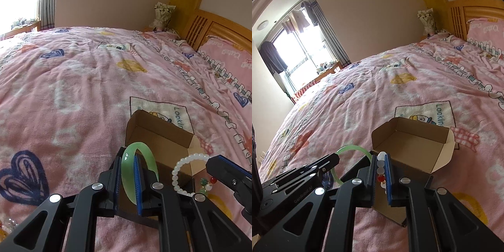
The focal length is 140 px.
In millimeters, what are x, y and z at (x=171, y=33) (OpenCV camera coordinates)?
(494, -994, 1165)

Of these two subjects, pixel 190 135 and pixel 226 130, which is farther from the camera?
pixel 226 130

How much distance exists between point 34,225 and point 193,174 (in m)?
0.247

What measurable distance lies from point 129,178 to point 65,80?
15.02 inches

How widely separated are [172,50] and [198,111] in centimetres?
66.4

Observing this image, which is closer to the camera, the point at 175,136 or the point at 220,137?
the point at 175,136

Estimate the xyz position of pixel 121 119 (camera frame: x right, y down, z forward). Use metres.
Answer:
(-0.011, -0.015, 0.314)

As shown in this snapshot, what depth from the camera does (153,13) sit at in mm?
1286

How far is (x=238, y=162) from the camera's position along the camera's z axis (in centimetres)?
30.6

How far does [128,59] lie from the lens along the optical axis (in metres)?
0.560

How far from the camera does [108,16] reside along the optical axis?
4.221ft

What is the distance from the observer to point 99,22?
1.332 metres

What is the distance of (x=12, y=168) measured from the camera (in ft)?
0.608

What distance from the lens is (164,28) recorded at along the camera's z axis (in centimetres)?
132.2

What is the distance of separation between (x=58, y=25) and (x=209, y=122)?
1914 millimetres

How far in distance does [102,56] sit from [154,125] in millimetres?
410

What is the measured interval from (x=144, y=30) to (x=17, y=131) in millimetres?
1794

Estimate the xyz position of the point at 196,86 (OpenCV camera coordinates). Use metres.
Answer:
(0.321, -0.181, 0.548)

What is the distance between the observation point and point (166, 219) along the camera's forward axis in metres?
0.051

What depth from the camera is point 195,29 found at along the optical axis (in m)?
1.014

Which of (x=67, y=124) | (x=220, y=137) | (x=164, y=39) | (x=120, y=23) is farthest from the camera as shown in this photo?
(x=120, y=23)

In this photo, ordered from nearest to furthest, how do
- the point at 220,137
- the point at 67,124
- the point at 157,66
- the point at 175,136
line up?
the point at 67,124, the point at 175,136, the point at 220,137, the point at 157,66

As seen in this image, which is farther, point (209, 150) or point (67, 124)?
point (209, 150)
